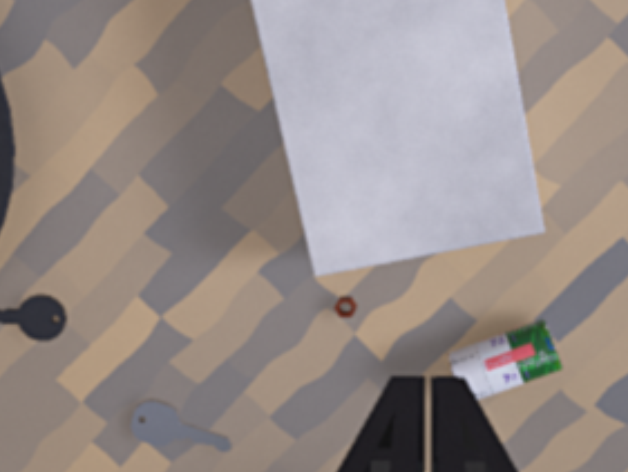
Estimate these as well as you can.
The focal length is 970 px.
Distance between end-effector fingertips and the key at column 30, row 316?
0.398 metres
how far left-right is the key at column 170, row 426 relative to the hand
0.130 metres left
Which way in the onboard image, up or down, gets the tool pointing at the key at column 170, row 426?
down
The box at column 398, row 106 sideways from the fingers: how far?
0.013 metres left
Which of the two, the nut at column 343, row 300 or the spot at column 81, row 412, is closer to the fingers of the gripper?
the nut at column 343, row 300
Figure out the distance from the fingertips to the battery at column 506, row 359.
0.337 metres
Along the approach axis only, how far from the fingertips to the key at column 170, row 426?
0.331 metres
